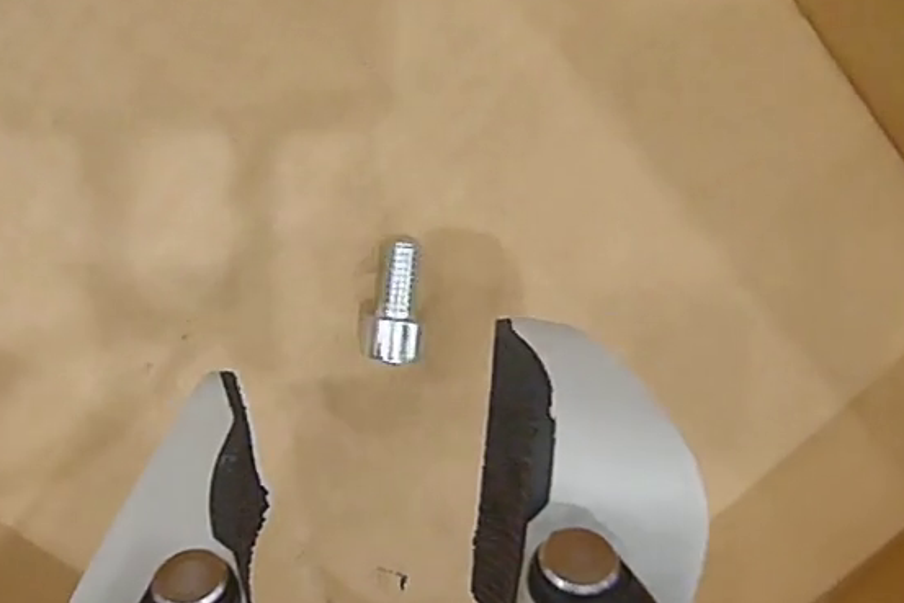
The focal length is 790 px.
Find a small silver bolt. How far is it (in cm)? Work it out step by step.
Pixel: (398, 298)
Endpoints: (393, 241), (393, 365)
Size in pixels = 365 - 241 = 124 px
Real size ~ 2.3 cm
Depth = focal length * real size / size in pixels = 790 * 2.3 / 124 = 14.7 cm
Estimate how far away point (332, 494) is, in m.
0.167
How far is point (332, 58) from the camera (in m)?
0.134
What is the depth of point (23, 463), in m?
0.156
